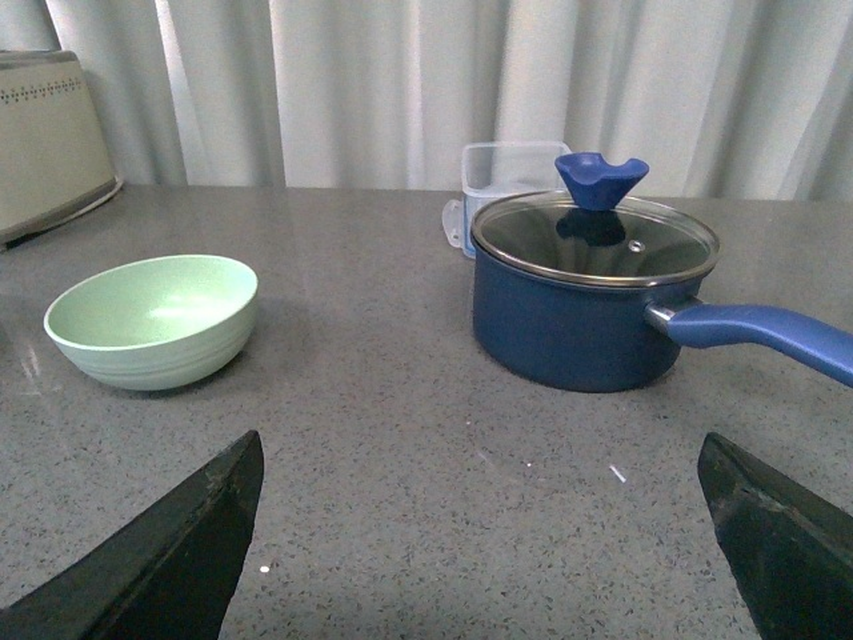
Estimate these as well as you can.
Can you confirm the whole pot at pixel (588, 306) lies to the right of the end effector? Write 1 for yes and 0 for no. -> 1
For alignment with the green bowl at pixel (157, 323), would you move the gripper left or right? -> Left.
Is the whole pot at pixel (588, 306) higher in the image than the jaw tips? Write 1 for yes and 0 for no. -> 1.
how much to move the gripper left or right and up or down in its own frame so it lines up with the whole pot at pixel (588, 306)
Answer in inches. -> 3.5 inches to the right, 3.2 inches down.
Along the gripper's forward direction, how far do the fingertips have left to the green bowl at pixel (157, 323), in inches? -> About 11.2 inches.
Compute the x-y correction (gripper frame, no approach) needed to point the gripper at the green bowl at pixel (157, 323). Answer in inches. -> 8.7 inches to the left, 5.4 inches down.
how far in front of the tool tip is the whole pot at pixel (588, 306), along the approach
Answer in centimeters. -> About 21.1 centimeters.
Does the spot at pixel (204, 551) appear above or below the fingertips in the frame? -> Below.
